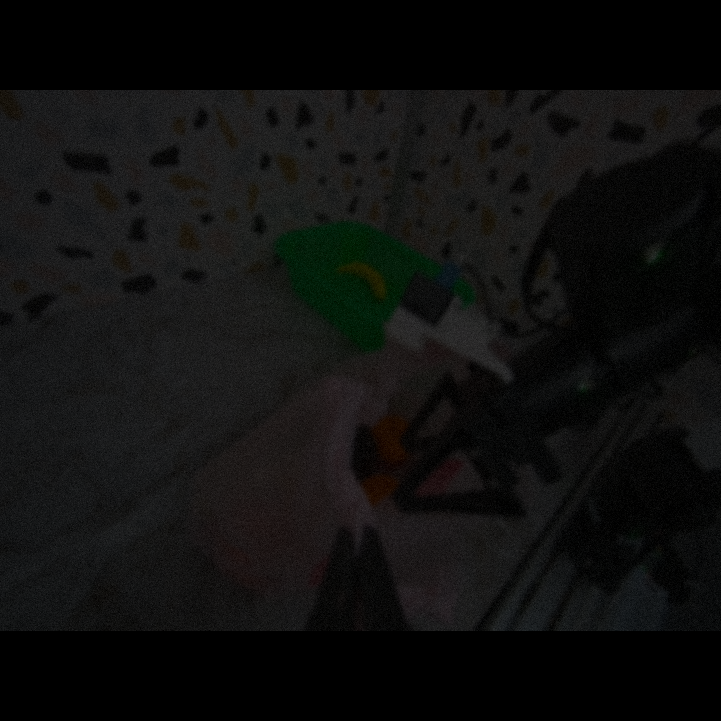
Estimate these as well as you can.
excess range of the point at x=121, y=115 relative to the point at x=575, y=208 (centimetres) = 31.3
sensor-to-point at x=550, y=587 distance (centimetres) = 34.3
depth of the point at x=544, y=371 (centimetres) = 19.7
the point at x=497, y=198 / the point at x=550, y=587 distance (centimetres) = 69.7
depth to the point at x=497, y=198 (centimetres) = 70.4
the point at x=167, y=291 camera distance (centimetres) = 64.5
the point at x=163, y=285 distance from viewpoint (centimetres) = 63.8
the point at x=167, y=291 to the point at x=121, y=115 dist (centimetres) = 27.3
